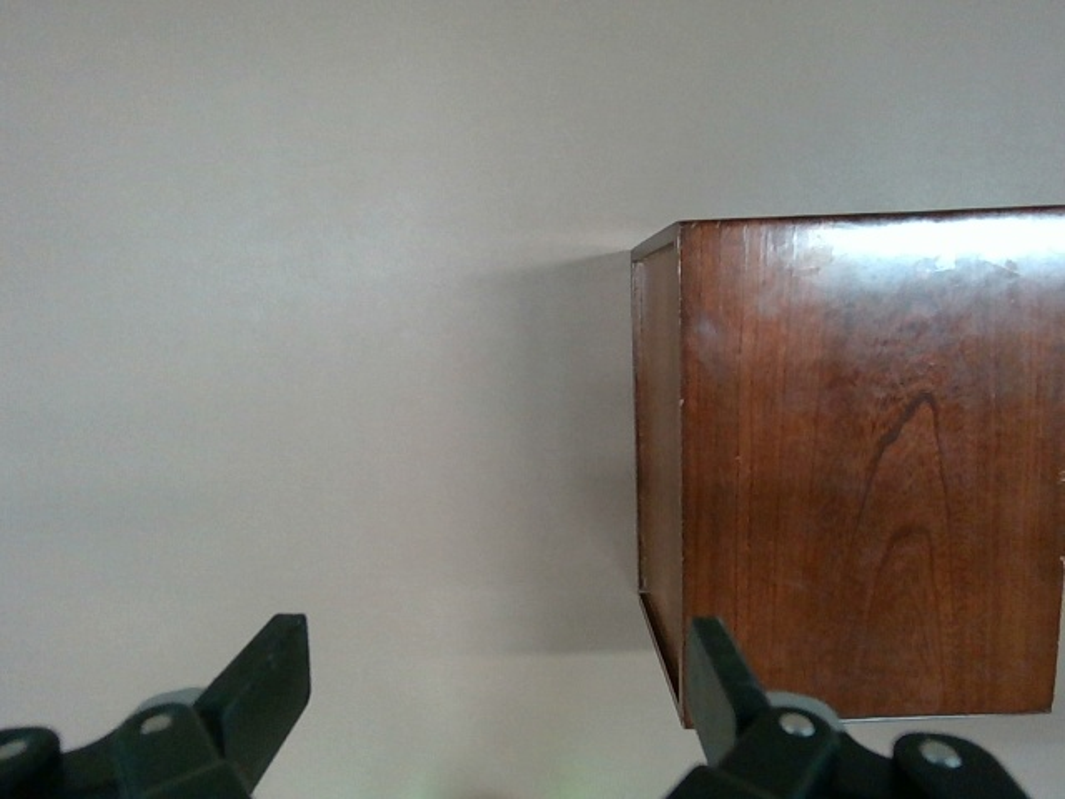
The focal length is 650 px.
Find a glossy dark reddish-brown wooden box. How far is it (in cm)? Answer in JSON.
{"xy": [852, 375], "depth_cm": 41.2}
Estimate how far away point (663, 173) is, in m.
0.596
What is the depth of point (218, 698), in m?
0.114
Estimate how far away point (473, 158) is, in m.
0.595
